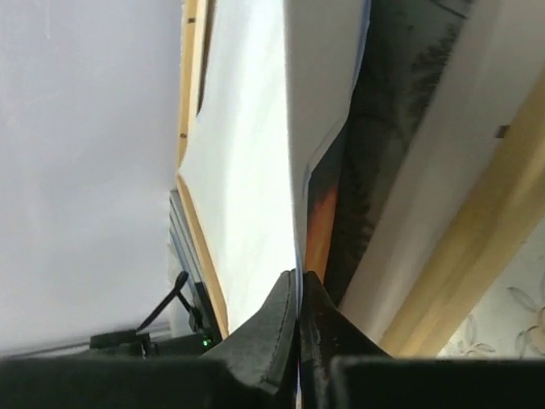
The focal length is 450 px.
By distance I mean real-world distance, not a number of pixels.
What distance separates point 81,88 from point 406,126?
536 mm

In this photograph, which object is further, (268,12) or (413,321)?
(268,12)

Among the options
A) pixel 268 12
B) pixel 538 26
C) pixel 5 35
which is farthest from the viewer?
pixel 5 35

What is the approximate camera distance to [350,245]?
22.0 cm

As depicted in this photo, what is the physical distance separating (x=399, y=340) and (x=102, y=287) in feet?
2.253

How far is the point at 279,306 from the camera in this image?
0.106 m

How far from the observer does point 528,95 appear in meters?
0.112

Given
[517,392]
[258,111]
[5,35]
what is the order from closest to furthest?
[517,392]
[258,111]
[5,35]

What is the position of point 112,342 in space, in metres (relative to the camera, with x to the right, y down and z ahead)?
(-0.156, 0.136, 0.440)

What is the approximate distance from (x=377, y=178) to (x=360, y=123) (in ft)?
0.095

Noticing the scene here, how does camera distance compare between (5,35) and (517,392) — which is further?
(5,35)

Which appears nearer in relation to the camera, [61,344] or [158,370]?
[158,370]

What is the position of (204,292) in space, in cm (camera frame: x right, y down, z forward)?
(-8.1, 10.6, 54.0)

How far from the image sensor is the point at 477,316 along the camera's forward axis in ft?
0.480

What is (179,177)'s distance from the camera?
608 millimetres

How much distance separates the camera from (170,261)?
75.9cm

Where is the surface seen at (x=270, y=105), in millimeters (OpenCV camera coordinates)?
(-1, -66, 304)

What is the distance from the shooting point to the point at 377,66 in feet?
0.627

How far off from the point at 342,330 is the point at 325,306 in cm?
1.6

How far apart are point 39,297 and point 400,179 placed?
28.30 inches

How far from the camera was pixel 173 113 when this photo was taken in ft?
2.167

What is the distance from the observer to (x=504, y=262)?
0.135m

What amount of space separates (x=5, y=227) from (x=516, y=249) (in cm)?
69.9
